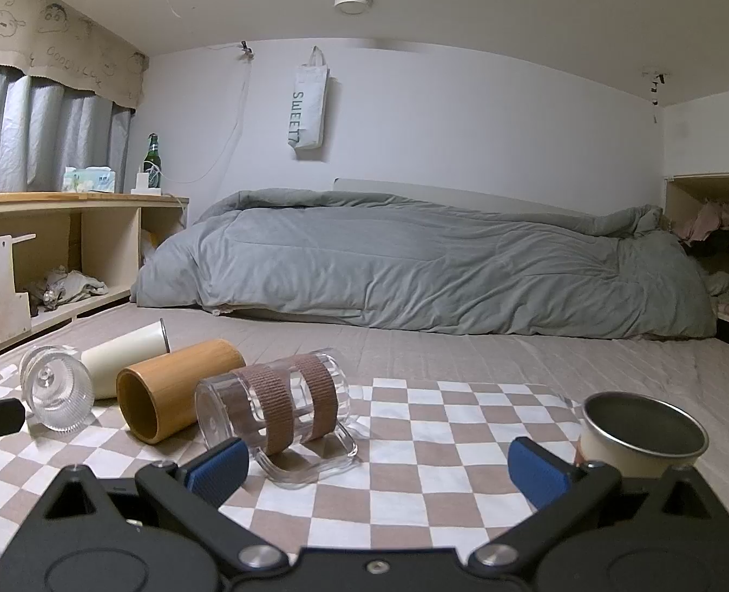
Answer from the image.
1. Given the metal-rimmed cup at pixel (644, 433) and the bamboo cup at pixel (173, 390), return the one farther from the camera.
the bamboo cup
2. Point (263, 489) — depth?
~26.8 centimeters
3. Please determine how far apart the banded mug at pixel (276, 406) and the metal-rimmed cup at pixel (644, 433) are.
~26.0 centimeters
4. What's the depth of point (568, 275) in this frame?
~111.2 centimeters
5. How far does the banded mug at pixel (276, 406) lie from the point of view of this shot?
~29.2 centimeters
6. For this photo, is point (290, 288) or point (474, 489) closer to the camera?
point (474, 489)
